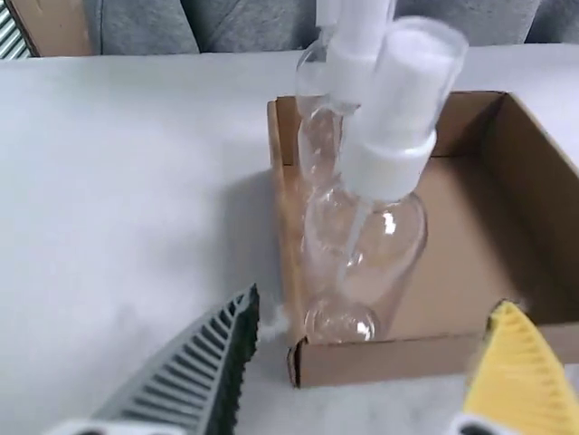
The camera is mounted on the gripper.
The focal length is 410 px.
What is the distance between the camera and point x=516, y=362, in centimeters? No need to be exact. Answer: Approx. 9 cm.
If I'm looking through this camera, how far away is point x=457, y=299, in centimeters? No need to be exact. Answer: Approx. 22 cm.
Estimate depth: point x=37, y=91. (Unit: centimeters) No need to be exact. Answer: Approx. 35 cm.
